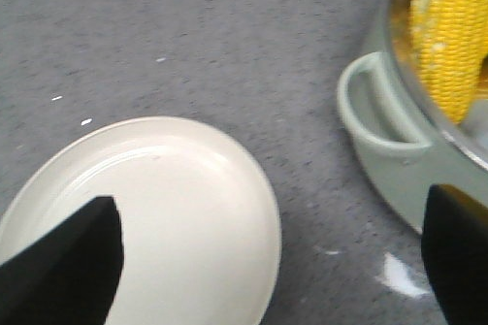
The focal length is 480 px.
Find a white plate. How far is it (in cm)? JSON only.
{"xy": [195, 199], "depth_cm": 37.0}
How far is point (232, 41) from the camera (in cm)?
46.5
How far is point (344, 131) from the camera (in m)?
0.416
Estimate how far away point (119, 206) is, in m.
0.366
